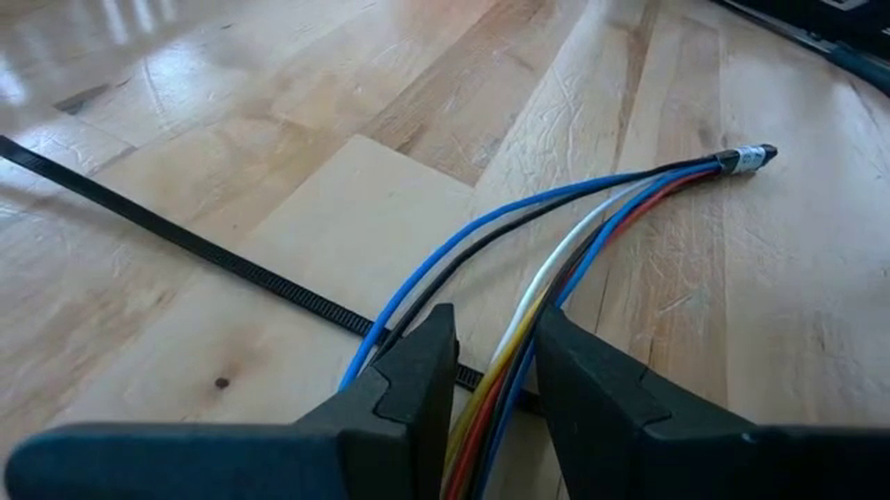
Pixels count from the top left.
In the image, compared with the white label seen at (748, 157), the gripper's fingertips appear lower.
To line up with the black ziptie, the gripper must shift left.
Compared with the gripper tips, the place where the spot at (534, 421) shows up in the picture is lower.
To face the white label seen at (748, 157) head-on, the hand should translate 13.1 cm right and 2.6 cm up.
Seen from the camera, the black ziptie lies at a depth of 13.1 cm.
